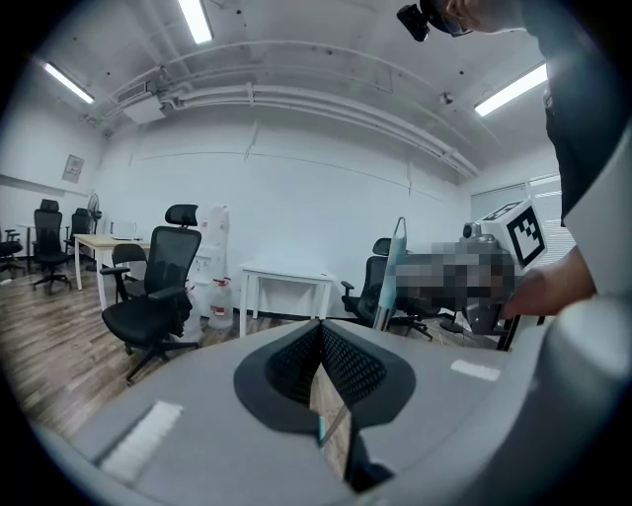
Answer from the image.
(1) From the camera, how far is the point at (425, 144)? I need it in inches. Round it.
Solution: 60 inches
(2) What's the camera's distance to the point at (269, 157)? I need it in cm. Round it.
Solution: 169 centimeters
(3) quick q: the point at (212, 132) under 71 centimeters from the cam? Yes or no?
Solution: no
